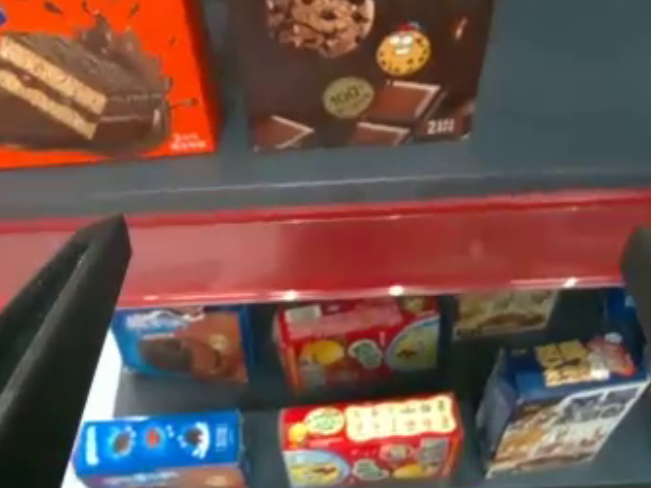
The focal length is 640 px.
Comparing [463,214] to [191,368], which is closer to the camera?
[463,214]

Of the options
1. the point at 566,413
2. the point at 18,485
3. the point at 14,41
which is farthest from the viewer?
the point at 566,413

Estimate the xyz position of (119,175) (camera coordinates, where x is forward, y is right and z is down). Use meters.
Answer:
(0.207, -0.066, -0.021)

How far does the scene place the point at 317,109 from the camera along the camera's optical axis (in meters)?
0.200

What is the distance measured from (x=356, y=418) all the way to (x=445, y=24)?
0.306 m

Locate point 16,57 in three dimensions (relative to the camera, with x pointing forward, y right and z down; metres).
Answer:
(0.184, -0.088, -0.053)

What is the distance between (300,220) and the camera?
202mm

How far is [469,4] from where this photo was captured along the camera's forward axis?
6.90 inches

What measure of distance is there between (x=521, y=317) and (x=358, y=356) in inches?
5.03

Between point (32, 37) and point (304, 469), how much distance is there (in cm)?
34.2

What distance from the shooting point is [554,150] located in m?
0.209

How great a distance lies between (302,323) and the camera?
0.463m

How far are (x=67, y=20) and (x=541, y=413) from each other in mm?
341

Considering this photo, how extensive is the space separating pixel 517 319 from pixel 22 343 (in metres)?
0.440

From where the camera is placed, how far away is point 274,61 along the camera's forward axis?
0.186 m

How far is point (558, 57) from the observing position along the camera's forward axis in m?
0.241

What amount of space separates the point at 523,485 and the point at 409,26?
0.370m

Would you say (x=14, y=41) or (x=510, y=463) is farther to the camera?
(x=510, y=463)

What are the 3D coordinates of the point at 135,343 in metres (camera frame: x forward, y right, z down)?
(0.493, -0.147, 0.078)

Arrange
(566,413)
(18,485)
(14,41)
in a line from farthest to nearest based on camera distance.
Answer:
1. (566,413)
2. (14,41)
3. (18,485)

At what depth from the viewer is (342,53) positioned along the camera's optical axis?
18.5 centimetres

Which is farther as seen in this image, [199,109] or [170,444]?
[170,444]

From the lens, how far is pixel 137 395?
1.658ft
